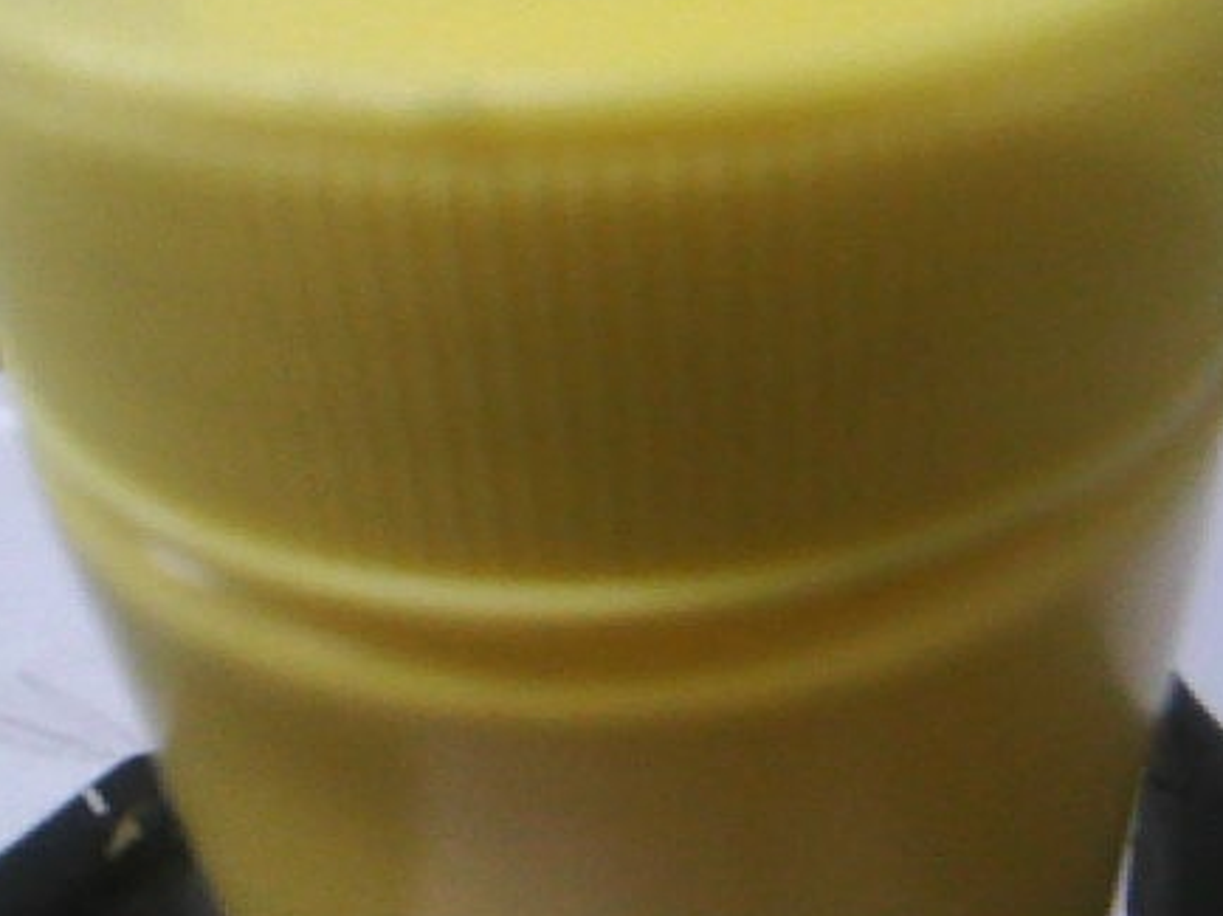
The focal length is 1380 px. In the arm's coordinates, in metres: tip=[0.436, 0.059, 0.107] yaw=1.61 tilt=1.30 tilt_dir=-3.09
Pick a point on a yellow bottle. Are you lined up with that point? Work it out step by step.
Yellow bottle: pixel (612, 291)
Going straight down, the gripper lands at: (680, 844)
Error right in the picture ≈ -0.002 m
Error up in the picture ≈ 0.027 m
Picture right, in the arm's axes = (cos(yaw), sin(yaw)) = (cos(1.61), sin(1.61)) = (-0.039, 0.999)
Picture up, in the arm's axes = (-sin(yaw), cos(yaw)) = (-0.999, -0.039)
Move = error right · picture right + error up · picture up = -0.002 · (-0.039, 0.999) + 0.027 · (-0.999, -0.039) = (-0.027, -0.003) m
New position = tip + move = (0.436, 0.059) + (-0.027, -0.003) = (0.409, 0.056) m
Distance to move = √((-0.027)² + (-0.003)²) = 0.027 m
Lined up (within 0.02 m)? 0.027 ≥ 0.02, so no
